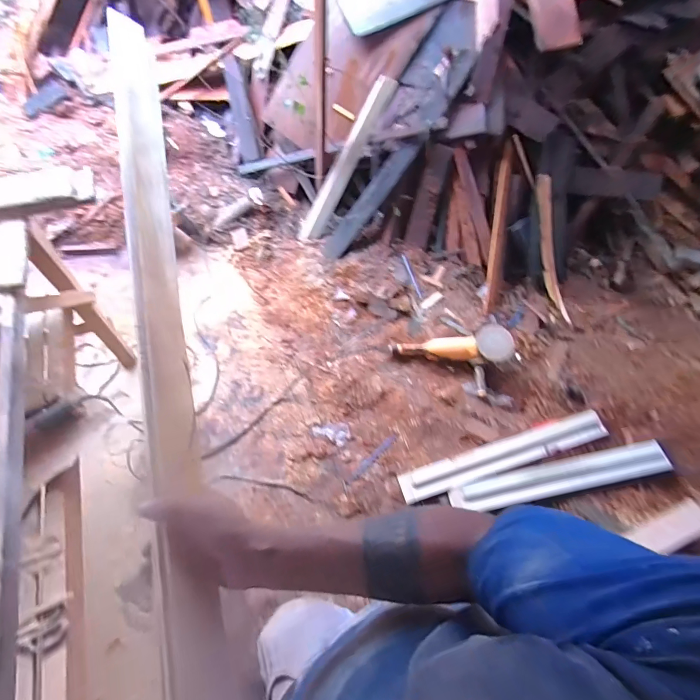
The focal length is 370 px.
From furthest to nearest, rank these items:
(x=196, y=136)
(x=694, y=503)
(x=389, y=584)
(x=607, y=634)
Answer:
(x=196, y=136)
(x=694, y=503)
(x=389, y=584)
(x=607, y=634)

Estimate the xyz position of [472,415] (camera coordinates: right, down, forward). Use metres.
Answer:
(0.499, 0.266, 1.505)

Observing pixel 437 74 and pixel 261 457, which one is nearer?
pixel 261 457

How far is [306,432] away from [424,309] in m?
0.782

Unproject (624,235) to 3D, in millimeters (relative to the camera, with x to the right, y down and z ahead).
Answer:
(1569, -656, 2119)

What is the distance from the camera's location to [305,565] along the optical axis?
35.9cm

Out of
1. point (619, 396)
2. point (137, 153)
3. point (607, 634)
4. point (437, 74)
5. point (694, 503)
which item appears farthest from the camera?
point (437, 74)

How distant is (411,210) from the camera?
1921mm

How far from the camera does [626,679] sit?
165 millimetres

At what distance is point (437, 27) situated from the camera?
1.847 meters

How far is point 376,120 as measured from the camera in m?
1.890

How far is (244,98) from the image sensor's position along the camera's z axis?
2.094m

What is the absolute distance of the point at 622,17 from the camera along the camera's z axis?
67.79 inches

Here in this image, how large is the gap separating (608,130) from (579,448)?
154.9 centimetres

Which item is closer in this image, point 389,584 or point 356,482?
point 389,584

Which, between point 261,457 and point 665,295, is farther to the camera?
point 665,295

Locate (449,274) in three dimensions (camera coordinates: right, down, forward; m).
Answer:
(0.504, -0.383, 1.869)

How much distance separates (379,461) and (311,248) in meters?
1.135

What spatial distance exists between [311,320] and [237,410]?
1.747 feet

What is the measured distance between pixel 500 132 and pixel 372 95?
0.666 metres

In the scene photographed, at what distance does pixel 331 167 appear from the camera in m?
1.910

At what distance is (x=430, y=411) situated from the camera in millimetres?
1522

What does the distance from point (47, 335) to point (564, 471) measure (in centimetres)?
182.4
